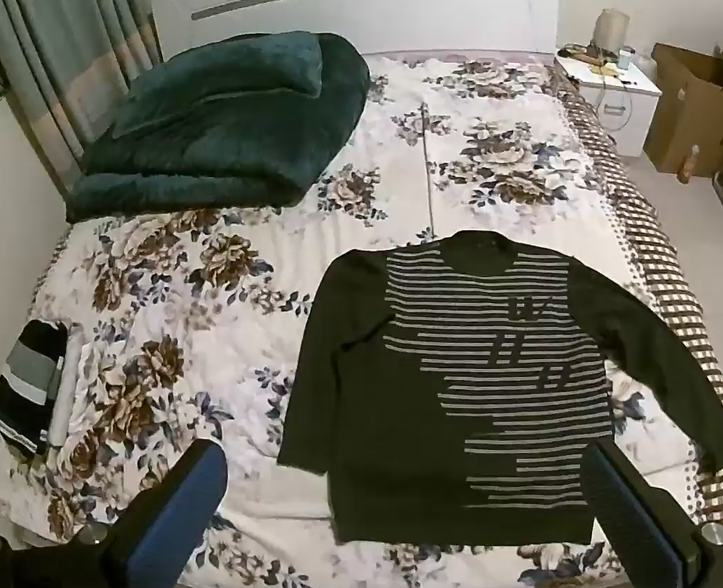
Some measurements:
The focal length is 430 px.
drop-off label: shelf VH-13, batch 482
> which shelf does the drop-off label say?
the label says shelf VH-13.
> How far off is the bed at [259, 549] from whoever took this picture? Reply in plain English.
Looks like 57.4 cm.
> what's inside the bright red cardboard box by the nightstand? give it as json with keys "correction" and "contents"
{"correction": "the cardboard box is brown, not bright red", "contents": "can't be seen from here"}
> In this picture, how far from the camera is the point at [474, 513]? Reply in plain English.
57.1 cm or so.
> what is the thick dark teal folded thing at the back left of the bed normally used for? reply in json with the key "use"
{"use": "keeping warm in bed"}
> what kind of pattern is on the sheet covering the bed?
it has a floral pattern with brown and blue-grey flowers and leaves on a cream background.
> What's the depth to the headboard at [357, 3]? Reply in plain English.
Looks like 145.2 cm.
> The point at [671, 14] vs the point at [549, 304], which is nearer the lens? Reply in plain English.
the point at [549, 304]
